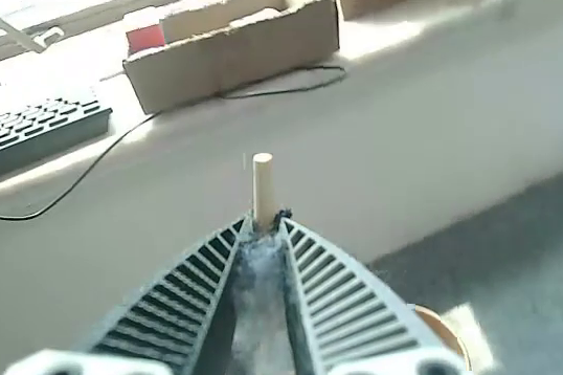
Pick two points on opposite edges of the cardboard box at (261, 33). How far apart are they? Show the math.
Real size: about 18.5 cm
Endpoints: (126, 74), (336, 12)
Size in the image = sqrt((336 - 126)^2 + (74 - 12)^2) = 219 px
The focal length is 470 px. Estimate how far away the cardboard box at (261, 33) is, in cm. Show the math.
Depth = focal length * real size / size in the image = 470 * 18.5 / 219 = 39.7 cm
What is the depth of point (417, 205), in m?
0.569
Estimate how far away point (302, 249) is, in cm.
12.0
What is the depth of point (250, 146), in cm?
46.3
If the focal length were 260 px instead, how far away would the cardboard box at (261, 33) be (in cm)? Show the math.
Depth = focal length * real size / size in the image = 260 * 18.5 / 219 = 22.0 cm
